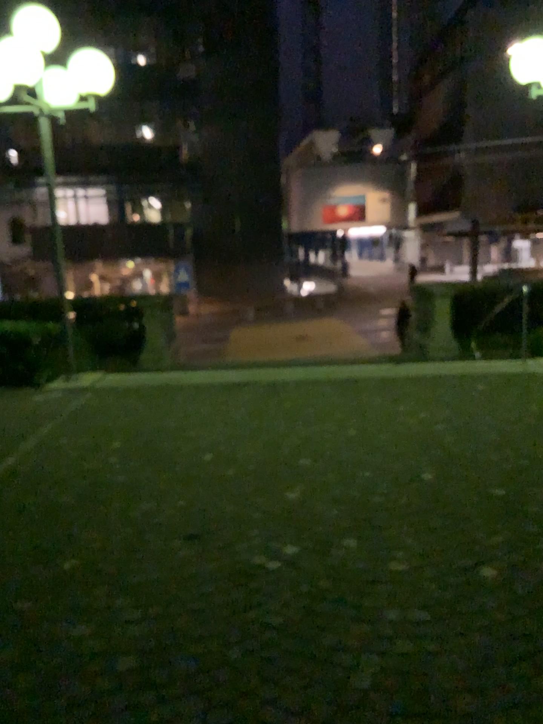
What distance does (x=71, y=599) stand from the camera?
2783 millimetres

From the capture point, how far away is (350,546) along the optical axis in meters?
3.18

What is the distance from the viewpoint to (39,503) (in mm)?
3869

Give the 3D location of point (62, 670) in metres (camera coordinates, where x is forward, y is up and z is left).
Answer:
(2.32, -1.19, 0.79)

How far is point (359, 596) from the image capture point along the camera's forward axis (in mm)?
2713

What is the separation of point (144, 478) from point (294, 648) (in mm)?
2118

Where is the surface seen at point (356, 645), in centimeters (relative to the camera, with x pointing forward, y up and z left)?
(239, -113, -33)

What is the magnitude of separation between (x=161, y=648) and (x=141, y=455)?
2397 mm

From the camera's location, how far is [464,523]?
3393 mm

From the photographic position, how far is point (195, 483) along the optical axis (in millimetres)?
4121

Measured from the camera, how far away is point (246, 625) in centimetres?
254

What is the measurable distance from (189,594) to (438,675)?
1.13 metres

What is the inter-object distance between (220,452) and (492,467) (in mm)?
1979

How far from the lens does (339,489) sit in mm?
3945

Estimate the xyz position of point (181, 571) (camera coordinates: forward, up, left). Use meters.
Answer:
(2.99, -1.06, 0.43)

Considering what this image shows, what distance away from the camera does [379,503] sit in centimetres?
370
